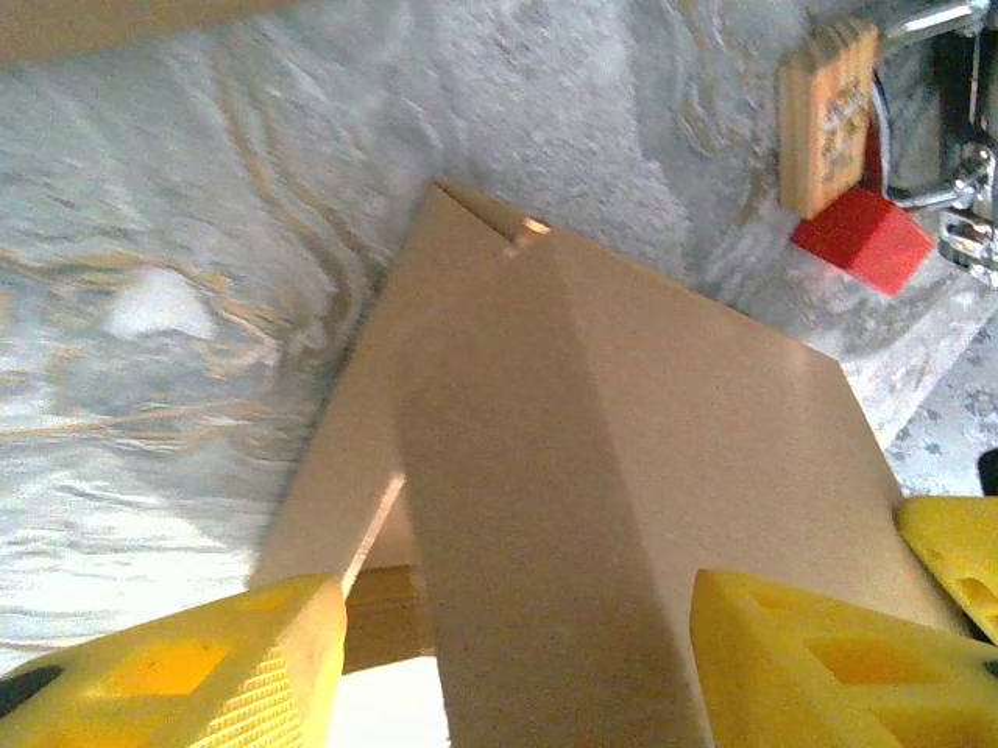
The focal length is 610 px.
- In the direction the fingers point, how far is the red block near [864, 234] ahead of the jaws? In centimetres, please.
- 17.0 centimetres
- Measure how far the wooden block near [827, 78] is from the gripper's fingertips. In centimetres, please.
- 18.9 centimetres
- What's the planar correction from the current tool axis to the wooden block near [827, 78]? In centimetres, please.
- Right 9.8 centimetres / up 7.4 centimetres
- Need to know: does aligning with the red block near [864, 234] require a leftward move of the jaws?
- No
